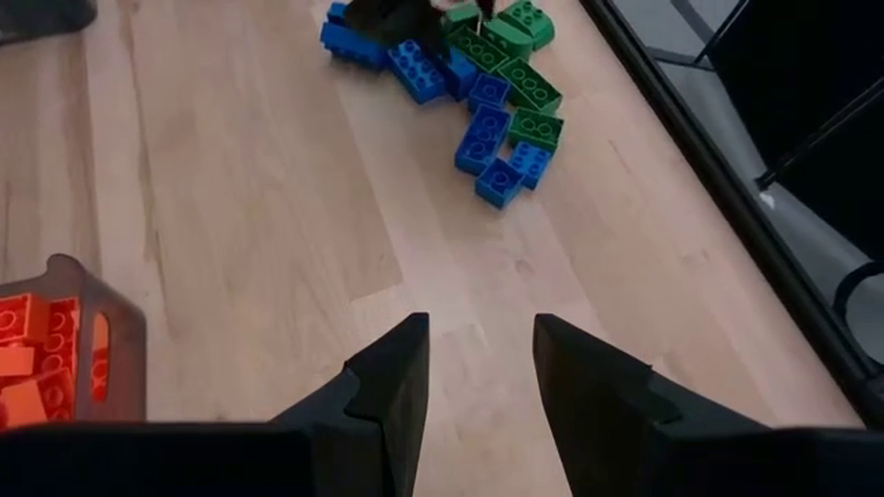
In which lateral direction, left or right, does the green block at pixel (535, 95) sit relative to the gripper?
[A] right [B] left
[A]
How do I get my jaws over to the blue block at pixel (412, 68)? Need all three directions.
[A] right 0.04 m, up 0.07 m and forward 0.38 m [B] left 0.04 m, up 0.07 m and forward 0.38 m [C] left 0.04 m, down 0.07 m and forward 0.38 m [D] right 0.04 m, down 0.07 m and forward 0.38 m
[B]
0.7 m forward along the gripper axis — would that still leave it short of the green block at pixel (535, 95)?
[A] Yes [B] No
[B]
What's the image-vertical offset of the green block at pixel (535, 95) from the gripper's line in the wrist camera?
[A] up 0.04 m [B] down 0.04 m
[A]
